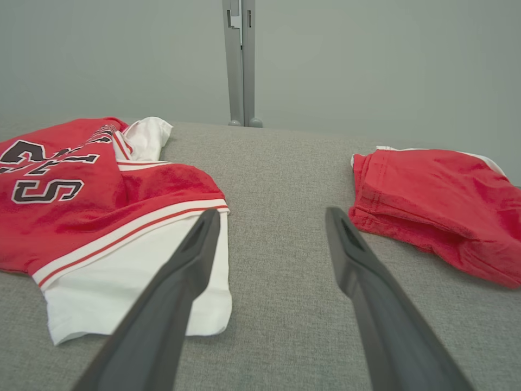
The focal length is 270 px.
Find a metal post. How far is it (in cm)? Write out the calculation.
Location: (235, 60)
Opposite edges: (226, 64), (254, 62)
Size in pixels = sqrt((254 - 226)**2 + (64 - 62)**2) = 28 px
Real size ~ 7.0 cm
Distance = focal length * real size / size in pixels = 270 * 7.0 / 28 = 67.5 cm
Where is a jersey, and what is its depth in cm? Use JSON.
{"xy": [24, 217], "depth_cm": 22.9}
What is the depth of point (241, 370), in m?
0.162
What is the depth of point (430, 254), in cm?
22.9
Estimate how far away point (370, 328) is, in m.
0.067
